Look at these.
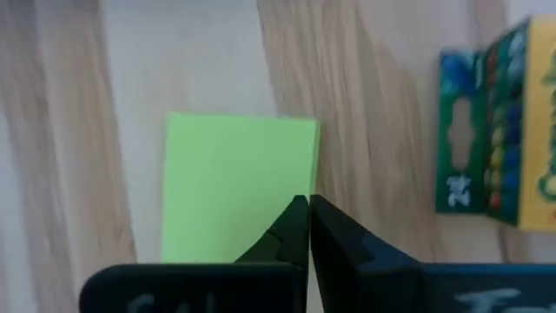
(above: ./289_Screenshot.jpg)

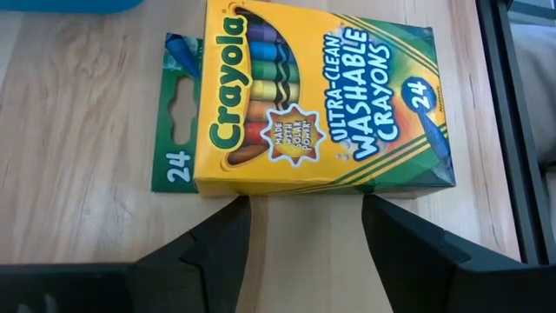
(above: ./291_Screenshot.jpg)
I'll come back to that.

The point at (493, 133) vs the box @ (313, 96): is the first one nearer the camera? Nope.
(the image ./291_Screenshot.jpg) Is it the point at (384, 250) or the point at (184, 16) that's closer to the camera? It's the point at (384, 250).
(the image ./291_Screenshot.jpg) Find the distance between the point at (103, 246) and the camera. About 102 mm.
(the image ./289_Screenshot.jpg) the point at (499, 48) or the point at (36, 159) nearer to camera The point at (499, 48) is nearer the lens.
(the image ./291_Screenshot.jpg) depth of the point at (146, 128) It's about 116 mm away.
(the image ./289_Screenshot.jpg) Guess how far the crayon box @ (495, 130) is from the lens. Depth: 109 mm.
